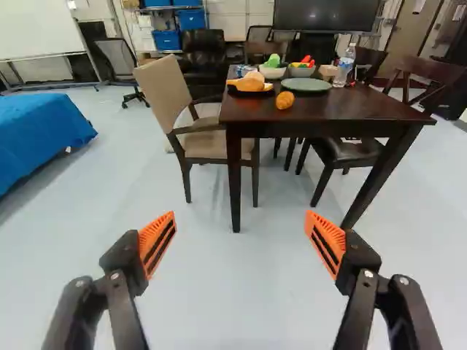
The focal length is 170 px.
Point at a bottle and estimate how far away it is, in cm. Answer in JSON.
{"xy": [346, 62], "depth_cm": 83.4}
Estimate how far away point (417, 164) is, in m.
1.574
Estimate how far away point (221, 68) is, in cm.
265.5
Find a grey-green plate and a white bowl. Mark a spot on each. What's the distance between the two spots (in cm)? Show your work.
Grey-green plate: pixel (299, 84), depth: about 91.7 cm
White bowl: pixel (271, 73), depth: about 99.7 cm
Gap in the image plane: about 17.0 cm
Depth gap = 99.7 - 91.7 = 8.0 cm
Straight-line distance = sqrt(gap in the image plane^2 + depth gap^2) = sqrt(17.0^2 + 8.0^2) = 18.8 cm
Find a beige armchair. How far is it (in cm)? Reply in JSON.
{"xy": [159, 78], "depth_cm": 80.8}
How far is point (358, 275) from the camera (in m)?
0.106
